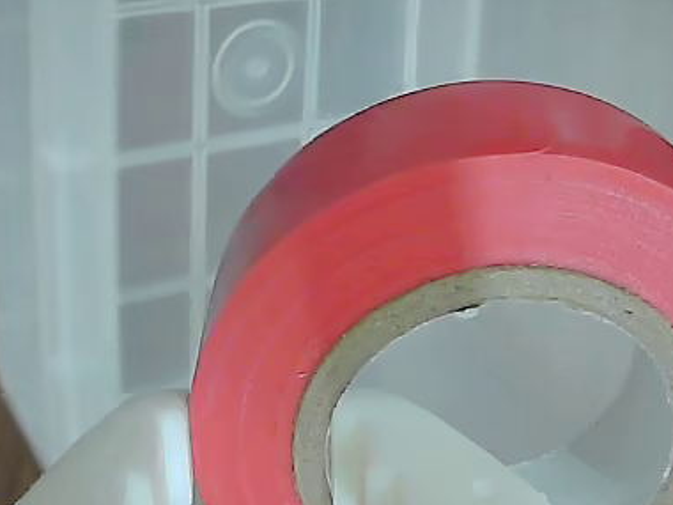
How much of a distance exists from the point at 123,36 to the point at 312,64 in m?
0.055

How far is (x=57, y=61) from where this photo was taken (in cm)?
18.5

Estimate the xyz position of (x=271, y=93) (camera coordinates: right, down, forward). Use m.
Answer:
(-0.018, -0.043, 0.217)

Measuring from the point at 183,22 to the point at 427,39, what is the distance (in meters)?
0.078

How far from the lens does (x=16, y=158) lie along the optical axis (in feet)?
0.624

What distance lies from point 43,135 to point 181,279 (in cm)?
5.9

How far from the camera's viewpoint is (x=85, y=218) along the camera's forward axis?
20.4 centimetres

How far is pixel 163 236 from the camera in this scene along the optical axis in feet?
0.716

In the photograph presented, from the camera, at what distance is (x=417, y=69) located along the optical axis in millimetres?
239

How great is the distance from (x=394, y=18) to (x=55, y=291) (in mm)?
123

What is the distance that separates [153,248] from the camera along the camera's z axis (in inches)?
8.60

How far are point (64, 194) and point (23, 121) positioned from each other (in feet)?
0.073

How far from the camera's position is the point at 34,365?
0.215 meters

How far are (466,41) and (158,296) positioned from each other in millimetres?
122

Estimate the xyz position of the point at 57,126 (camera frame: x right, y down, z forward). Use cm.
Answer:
(-7.0, -3.1, 19.1)

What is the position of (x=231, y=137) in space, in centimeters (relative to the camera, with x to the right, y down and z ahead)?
(-2.8, -3.1, 21.6)

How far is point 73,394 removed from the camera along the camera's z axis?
225mm

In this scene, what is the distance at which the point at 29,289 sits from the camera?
0.673 feet
